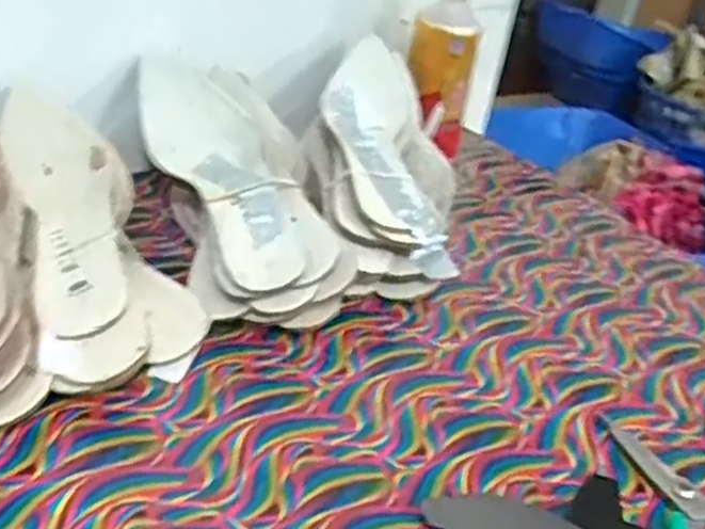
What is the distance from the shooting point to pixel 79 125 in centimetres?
62.1

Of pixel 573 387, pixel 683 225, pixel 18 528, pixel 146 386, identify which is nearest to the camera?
pixel 18 528

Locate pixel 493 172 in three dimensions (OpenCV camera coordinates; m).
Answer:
(0.151, -0.099, 0.884)

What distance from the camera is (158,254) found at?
25.28 inches

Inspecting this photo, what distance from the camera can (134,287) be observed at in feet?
1.770

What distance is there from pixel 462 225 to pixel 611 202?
52.08 inches

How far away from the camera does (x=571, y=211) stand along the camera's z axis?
31.99 inches

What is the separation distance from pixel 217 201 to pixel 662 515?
357mm

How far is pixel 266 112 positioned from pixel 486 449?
1.169 ft

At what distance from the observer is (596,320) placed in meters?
0.650

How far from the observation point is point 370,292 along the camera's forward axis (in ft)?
2.070

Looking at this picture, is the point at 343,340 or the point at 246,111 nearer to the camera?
the point at 343,340

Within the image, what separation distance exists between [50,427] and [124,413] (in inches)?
1.65

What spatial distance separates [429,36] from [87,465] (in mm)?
524

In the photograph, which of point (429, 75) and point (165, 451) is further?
point (429, 75)

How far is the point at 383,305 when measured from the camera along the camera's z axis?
2.046 ft

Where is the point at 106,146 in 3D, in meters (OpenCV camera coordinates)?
(-0.183, -0.087, 0.602)

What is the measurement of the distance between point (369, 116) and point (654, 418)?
1.148 feet

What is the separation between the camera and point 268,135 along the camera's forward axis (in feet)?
2.234

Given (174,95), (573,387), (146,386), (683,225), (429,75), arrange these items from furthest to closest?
(683,225), (429,75), (174,95), (573,387), (146,386)

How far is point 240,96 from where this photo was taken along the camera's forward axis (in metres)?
0.691

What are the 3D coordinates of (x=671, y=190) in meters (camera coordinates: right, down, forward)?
(0.760, -0.177, 1.983)

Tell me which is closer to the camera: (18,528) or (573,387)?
(18,528)
